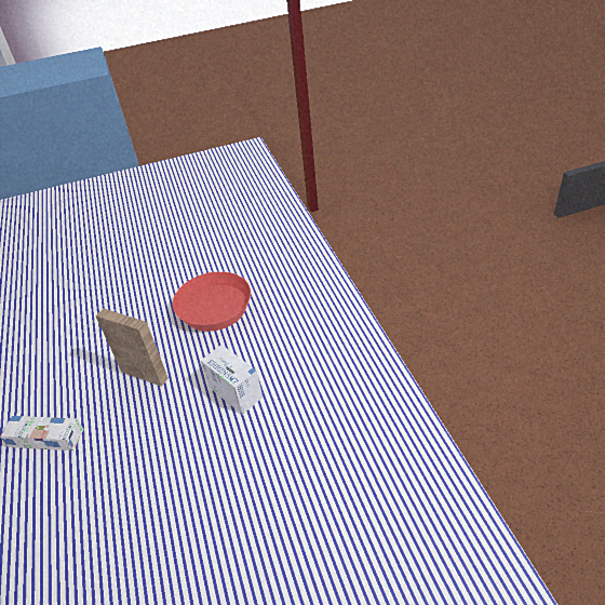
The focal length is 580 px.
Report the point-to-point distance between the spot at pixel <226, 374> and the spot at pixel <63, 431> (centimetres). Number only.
20.7
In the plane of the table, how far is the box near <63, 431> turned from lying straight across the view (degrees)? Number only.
7
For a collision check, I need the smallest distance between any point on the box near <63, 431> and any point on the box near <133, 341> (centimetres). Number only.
9.4
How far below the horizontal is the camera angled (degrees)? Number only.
43
